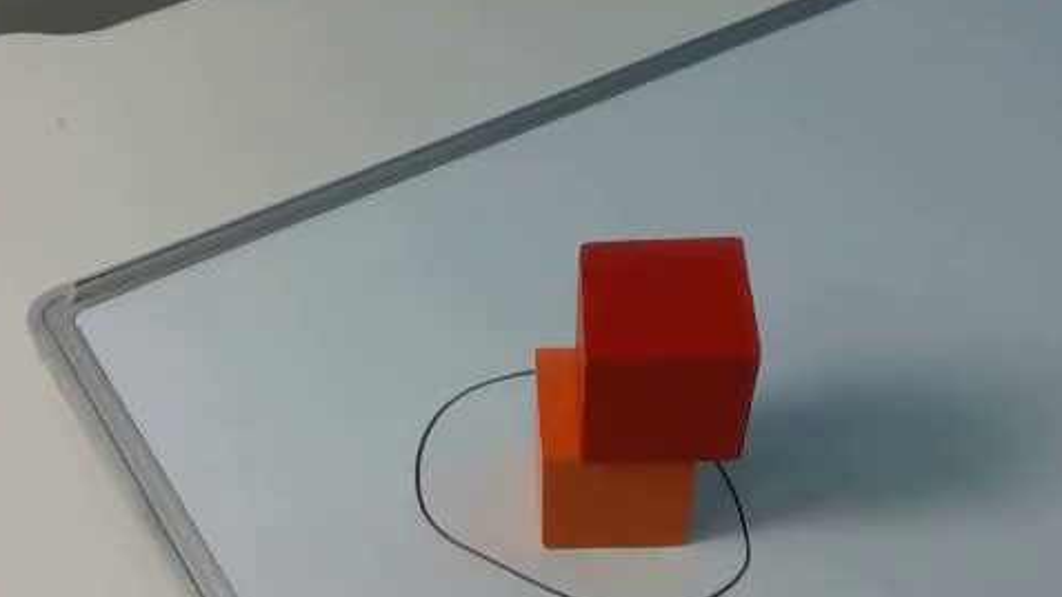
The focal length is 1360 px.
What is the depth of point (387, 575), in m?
0.465
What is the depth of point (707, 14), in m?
0.696
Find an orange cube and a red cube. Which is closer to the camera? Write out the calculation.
Orange cube: pixel (598, 504), depth ≈ 44.9 cm
Red cube: pixel (667, 331), depth ≈ 39.6 cm
Depths: 39.6 < 44.9
Closer: red cube
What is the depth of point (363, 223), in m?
0.593
